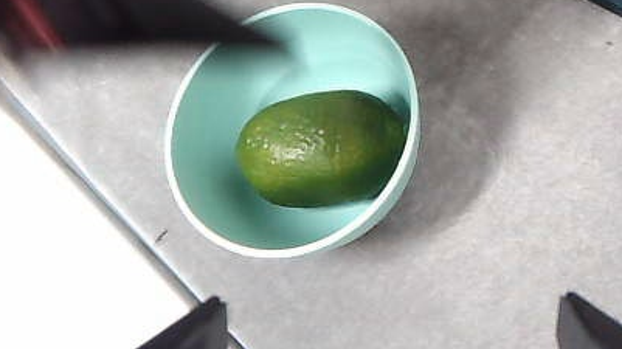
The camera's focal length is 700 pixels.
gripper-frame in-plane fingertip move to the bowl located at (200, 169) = Left 9 centimetres, down 6 centimetres.
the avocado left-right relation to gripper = Left.
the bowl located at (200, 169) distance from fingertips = 23 centimetres.
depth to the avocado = 31 centimetres.
